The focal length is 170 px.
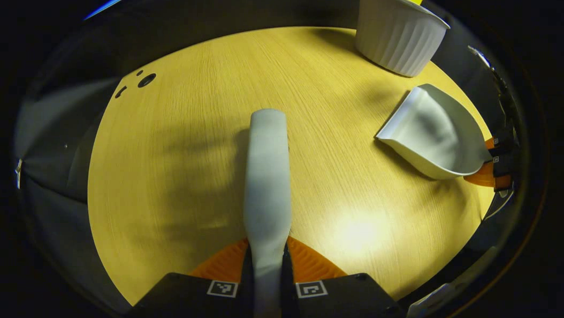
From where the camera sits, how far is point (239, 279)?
73 mm

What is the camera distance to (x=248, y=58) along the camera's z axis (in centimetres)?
23.4

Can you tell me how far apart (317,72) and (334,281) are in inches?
10.71

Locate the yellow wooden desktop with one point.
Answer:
(191, 179)

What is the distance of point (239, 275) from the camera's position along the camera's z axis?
78mm

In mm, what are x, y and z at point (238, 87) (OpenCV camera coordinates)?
(-57, -110, 209)

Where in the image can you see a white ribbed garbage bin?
[396,30]

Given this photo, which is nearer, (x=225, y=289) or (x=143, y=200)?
(x=225, y=289)

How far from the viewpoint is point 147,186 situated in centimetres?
15.9

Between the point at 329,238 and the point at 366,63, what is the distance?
33.2 cm

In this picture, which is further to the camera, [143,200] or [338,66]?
[338,66]

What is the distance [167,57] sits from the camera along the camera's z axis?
25.0 cm

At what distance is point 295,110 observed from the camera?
0.651ft

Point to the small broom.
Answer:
(268,179)

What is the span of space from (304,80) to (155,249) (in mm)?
316

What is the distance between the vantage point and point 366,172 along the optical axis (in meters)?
0.18

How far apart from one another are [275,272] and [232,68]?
0.952 ft

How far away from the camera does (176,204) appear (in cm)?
15.5

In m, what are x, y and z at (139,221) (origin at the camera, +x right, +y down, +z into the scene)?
(-0.174, 0.088, 0.143)

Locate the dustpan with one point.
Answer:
[431,132]

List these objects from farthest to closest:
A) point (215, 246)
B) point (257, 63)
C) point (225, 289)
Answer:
1. point (257, 63)
2. point (215, 246)
3. point (225, 289)
